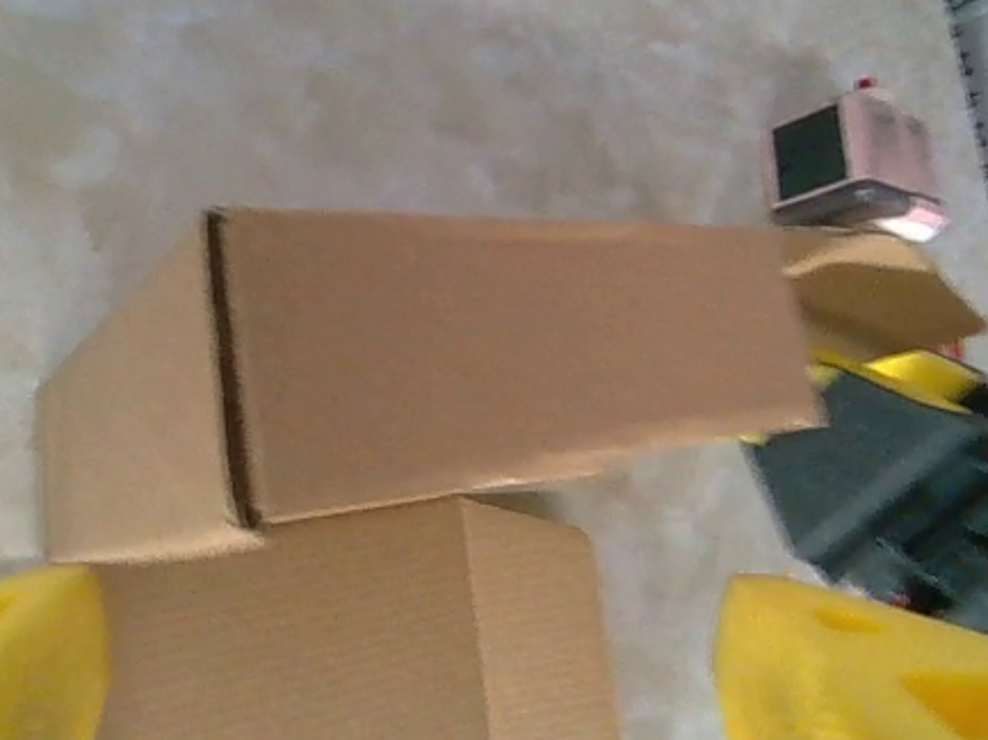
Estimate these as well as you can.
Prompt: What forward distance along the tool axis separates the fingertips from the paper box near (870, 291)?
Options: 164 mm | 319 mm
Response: 164 mm

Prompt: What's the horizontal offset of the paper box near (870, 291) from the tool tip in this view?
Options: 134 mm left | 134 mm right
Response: 134 mm right

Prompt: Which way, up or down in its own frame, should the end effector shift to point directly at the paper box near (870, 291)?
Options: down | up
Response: down

